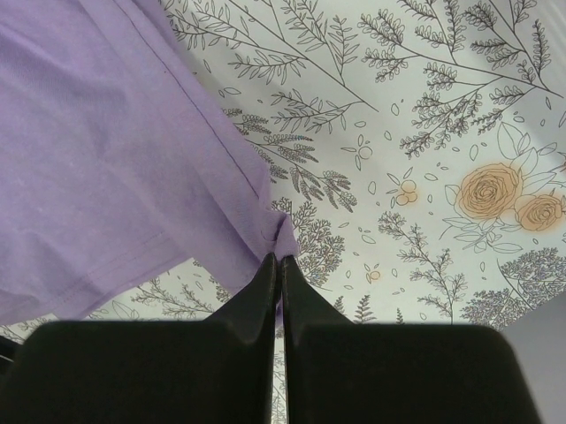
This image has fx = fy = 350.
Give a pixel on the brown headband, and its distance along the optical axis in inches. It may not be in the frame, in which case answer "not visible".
not visible
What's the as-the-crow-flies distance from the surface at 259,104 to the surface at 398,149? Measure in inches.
about 3.4 inches
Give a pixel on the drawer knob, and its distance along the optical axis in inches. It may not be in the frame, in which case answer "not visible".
not visible
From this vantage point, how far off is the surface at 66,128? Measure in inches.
about 8.1 inches
